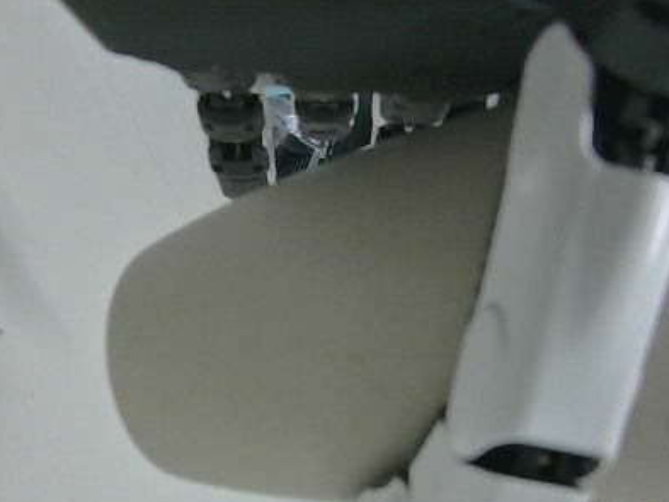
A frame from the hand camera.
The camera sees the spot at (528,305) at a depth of 10 cm.
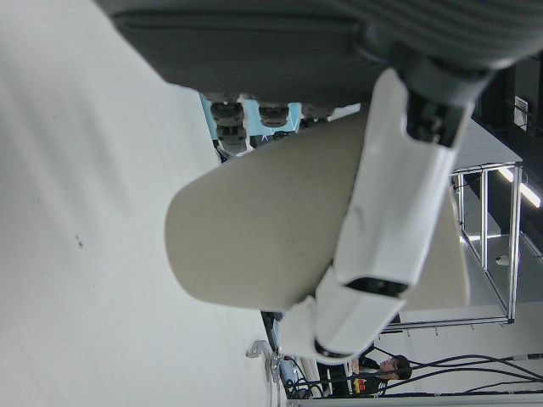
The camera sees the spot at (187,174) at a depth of 48 cm.
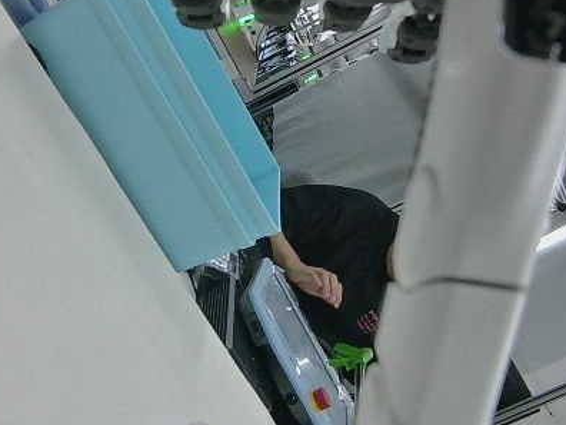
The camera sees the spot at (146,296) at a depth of 63 cm.
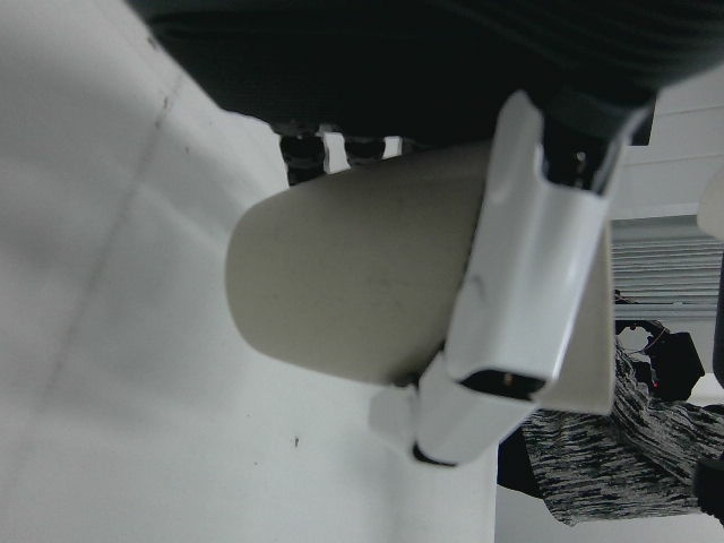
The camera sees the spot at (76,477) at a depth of 22 cm.
